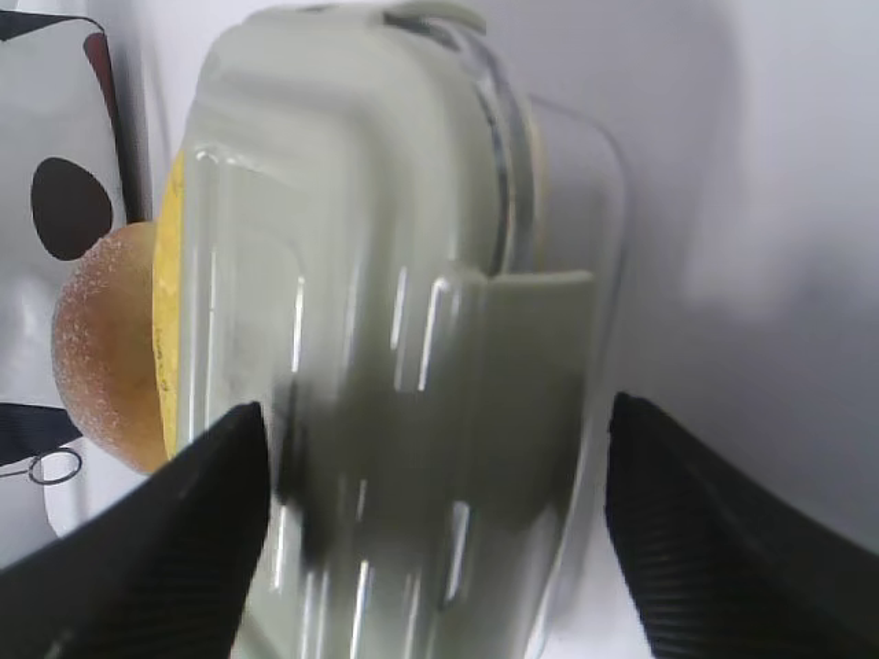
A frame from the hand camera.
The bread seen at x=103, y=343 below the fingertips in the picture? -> nope
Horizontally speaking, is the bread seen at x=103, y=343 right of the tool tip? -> nope
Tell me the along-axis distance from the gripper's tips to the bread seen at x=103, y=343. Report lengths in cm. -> 15.4
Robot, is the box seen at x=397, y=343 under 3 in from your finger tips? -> yep
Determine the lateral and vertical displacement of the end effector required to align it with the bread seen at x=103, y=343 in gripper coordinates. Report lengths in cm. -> left 13.6; down 5.8
